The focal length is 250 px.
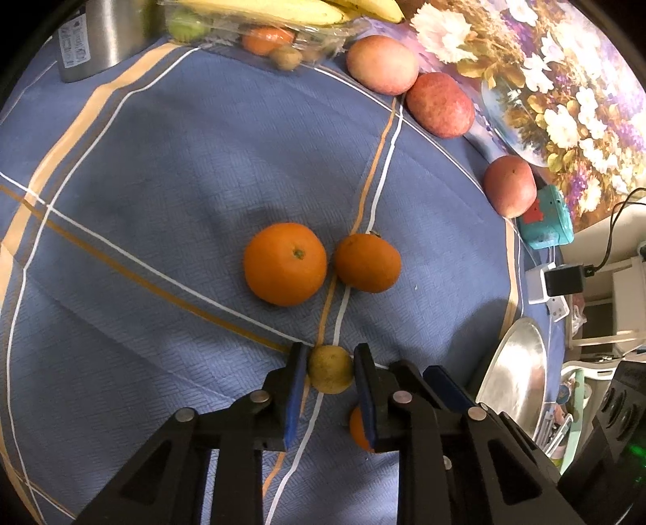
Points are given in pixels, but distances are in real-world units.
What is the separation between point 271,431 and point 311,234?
3.31 inches

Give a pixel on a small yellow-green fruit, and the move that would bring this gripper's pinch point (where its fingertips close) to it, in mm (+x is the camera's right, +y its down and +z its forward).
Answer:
(329,370), offset (2, 7, -15)

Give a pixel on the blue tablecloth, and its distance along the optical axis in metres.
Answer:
(162, 182), 0.107 metres

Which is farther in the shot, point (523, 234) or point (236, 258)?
point (523, 234)

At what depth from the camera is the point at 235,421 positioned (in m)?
0.065

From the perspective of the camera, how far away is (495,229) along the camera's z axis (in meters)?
0.239

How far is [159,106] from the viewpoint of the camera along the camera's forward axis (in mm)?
106

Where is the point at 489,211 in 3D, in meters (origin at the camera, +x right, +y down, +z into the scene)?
(0.192, -0.086, 0.239)

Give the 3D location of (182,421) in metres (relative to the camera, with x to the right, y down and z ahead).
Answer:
(-0.047, 0.045, 0.061)

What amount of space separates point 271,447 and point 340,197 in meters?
0.141

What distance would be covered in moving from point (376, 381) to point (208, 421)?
0.063 meters

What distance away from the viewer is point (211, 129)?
4.78 inches

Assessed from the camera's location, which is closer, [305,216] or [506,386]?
[305,216]

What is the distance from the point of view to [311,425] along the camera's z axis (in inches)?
4.93

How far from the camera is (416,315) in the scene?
0.166 m

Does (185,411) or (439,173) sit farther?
(439,173)

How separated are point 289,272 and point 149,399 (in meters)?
0.098

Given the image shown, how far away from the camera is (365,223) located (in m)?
0.158

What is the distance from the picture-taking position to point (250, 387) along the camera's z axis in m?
0.115
